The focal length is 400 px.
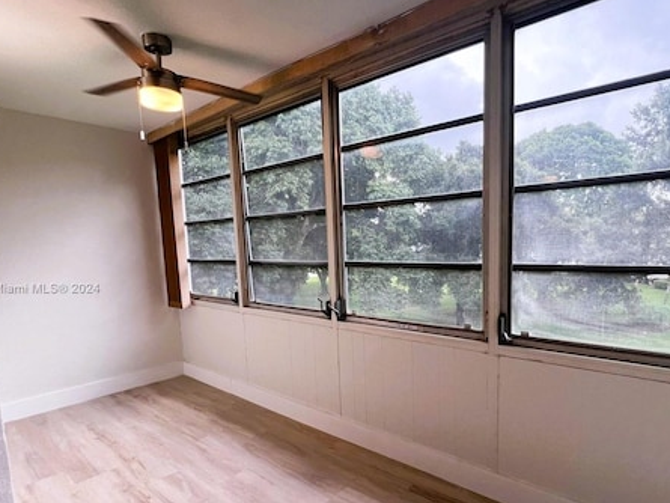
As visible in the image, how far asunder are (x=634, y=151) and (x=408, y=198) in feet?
3.74

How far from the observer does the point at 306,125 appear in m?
2.94

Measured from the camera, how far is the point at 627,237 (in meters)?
1.52

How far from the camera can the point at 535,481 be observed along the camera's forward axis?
1718mm

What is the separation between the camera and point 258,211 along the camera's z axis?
341 cm

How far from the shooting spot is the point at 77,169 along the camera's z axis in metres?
4.00

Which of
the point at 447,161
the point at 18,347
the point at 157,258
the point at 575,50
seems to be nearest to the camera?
the point at 575,50

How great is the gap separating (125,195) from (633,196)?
13.9 ft

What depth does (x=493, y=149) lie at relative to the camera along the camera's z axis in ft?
6.19

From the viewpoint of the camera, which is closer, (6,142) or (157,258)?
(6,142)

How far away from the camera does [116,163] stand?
13.8 feet

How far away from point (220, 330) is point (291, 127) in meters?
1.98

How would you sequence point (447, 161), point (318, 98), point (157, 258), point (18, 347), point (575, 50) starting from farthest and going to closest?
point (157, 258) > point (18, 347) > point (318, 98) > point (447, 161) > point (575, 50)

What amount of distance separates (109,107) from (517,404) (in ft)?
12.3

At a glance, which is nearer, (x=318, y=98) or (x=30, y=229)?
(x=318, y=98)

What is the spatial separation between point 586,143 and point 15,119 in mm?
4217

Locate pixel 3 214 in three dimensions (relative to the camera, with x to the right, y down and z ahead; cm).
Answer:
(-262, -26, 366)

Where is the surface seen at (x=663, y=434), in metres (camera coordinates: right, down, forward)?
(1.32, 0.73, 1.36)

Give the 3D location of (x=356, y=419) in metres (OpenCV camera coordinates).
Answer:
(0.16, 1.14, 2.58)

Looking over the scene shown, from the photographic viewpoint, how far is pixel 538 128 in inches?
70.3

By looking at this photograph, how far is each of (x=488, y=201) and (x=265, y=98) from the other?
6.45ft

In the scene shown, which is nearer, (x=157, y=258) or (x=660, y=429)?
(x=660, y=429)

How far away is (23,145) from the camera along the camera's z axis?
375cm
